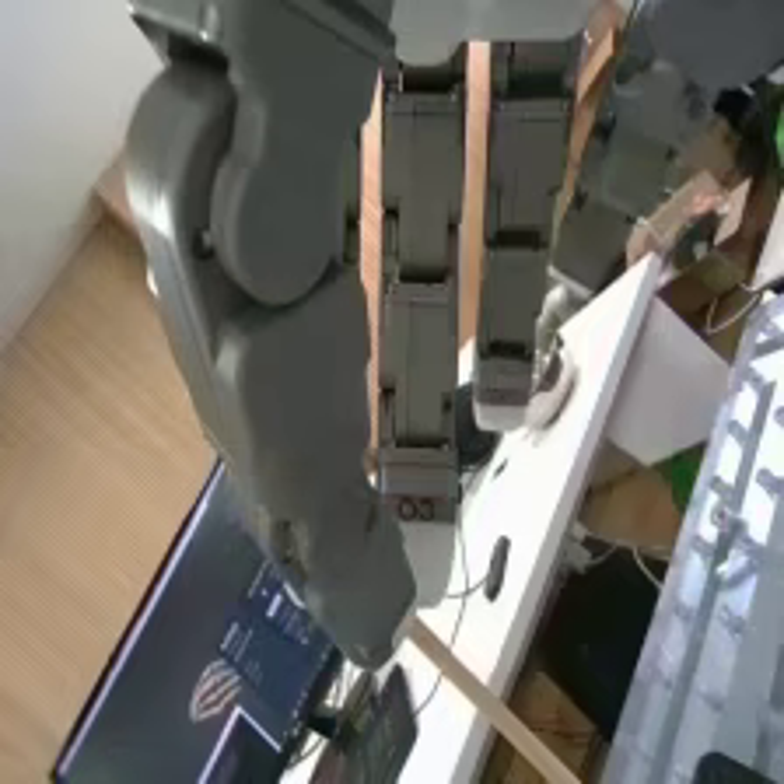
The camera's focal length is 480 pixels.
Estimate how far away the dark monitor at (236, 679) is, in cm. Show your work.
Actual size ≈ 33.3 cm
Edges: (129, 621), (307, 718)
Size in pixels = √((307 - 129)² + (718 - 621)²) = 203 px
Depth = focal length × actual size / size in pixels = 480 × 33.3 / 203 = 78.7 cm
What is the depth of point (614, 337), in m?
0.611
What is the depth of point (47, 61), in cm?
171.8
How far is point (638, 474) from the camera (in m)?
1.943
